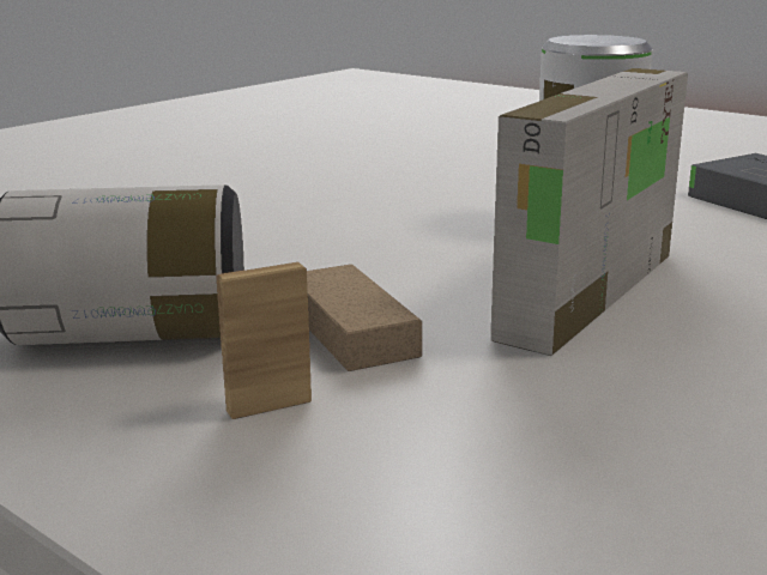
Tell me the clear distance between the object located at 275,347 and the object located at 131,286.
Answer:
around 1.8 inches
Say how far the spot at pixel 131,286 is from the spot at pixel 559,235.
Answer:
around 7.6 inches
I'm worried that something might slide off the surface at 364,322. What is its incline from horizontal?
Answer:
around 1 deg
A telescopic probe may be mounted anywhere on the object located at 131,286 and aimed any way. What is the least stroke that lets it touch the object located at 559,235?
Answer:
around 4.7 inches
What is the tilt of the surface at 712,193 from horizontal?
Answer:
around 90 deg
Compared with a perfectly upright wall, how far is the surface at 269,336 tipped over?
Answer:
around 0 deg
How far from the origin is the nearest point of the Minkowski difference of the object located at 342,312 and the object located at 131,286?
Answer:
around 0.8 inches
